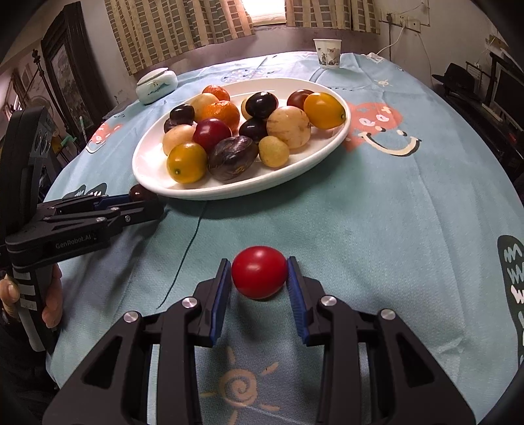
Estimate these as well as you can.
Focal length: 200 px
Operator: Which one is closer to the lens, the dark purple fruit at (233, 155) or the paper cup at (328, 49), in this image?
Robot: the dark purple fruit
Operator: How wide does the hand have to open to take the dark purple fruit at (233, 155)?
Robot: Around 4.4 centimeters, I'd say.
